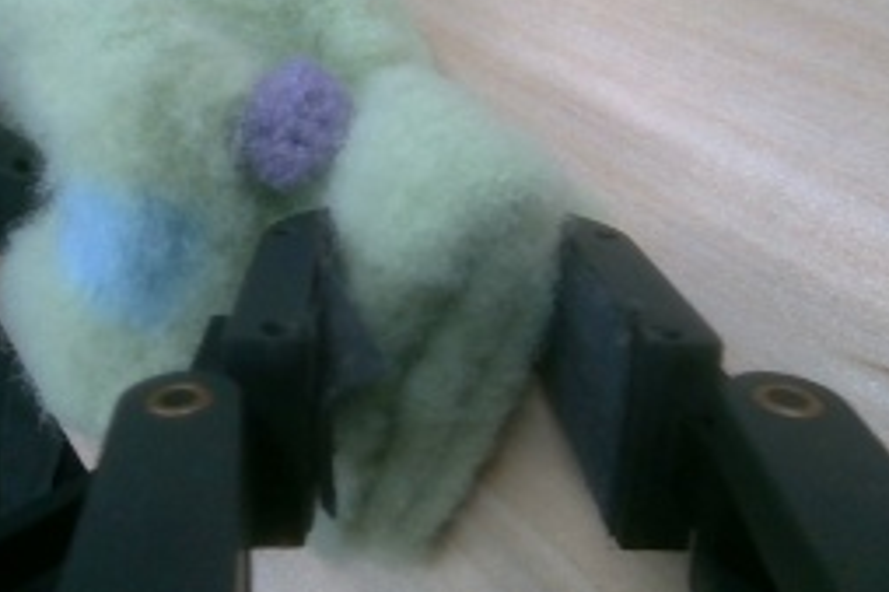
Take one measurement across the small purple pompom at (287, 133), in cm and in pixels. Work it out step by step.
Real size ≈ 1.8 cm
Edges: (262, 184), (320, 69)
Apparent size = √((320 - 262)² + (184 - 69)²) = 129 px
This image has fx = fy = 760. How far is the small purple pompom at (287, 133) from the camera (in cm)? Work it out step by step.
Distance = focal length × real size / apparent size = 760 × 1.8 / 129 = 10.6 cm
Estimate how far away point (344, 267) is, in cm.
9.2
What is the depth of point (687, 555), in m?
0.078
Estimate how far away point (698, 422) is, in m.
0.071
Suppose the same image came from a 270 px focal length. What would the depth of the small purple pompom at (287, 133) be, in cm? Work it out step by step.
Distance = focal length × real size / apparent size = 270 × 1.8 / 129 = 3.8 cm
